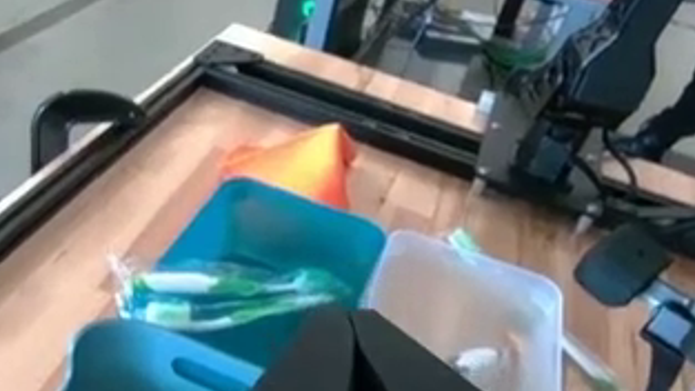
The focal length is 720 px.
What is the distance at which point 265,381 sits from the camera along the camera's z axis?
79 mm

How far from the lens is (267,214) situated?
0.541m

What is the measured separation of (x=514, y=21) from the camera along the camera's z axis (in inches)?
113.96

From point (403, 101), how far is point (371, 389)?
0.774m

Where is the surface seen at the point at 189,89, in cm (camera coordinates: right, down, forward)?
(-16.7, -11.1, 75.0)

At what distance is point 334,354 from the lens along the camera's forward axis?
8.7 centimetres

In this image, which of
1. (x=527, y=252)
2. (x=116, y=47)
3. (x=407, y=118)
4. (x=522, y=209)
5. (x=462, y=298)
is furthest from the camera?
(x=116, y=47)

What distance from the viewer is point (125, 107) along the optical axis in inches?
24.96

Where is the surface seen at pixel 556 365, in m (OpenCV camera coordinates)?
(0.129, 0.106, 0.457)

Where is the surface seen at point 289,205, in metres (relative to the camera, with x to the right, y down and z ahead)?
(-0.044, 0.008, 0.534)

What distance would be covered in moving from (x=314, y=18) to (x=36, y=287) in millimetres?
1430

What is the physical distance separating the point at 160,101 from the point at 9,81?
1.882m

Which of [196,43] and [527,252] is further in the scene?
[196,43]

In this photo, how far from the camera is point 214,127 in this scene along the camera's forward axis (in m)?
0.710

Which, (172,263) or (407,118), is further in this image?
(407,118)

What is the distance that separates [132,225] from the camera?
0.563 meters

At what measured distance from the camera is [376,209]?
0.666 meters

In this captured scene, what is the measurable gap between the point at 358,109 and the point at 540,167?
198 millimetres

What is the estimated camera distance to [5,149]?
6.559 feet

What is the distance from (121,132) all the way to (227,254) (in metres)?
0.175

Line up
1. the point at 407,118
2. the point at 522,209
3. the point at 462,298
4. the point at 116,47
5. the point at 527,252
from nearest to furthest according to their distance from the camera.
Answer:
the point at 462,298 < the point at 527,252 < the point at 522,209 < the point at 407,118 < the point at 116,47

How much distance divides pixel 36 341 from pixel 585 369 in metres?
0.396

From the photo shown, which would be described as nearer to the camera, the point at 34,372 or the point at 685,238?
the point at 34,372
